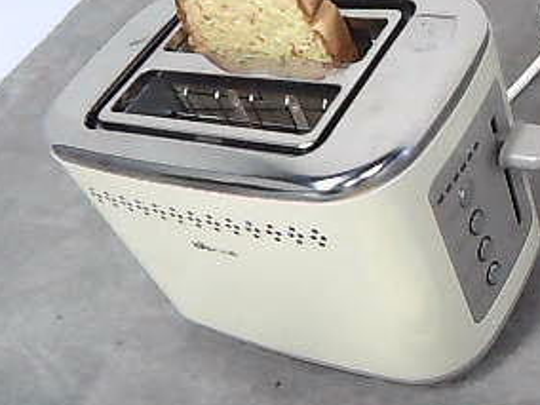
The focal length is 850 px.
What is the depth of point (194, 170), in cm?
42.2
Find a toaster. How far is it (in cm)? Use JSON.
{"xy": [339, 217], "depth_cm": 39.7}
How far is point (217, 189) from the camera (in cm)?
41.9
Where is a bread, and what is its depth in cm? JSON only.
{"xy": [253, 8], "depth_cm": 46.0}
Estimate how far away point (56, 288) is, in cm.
69.6
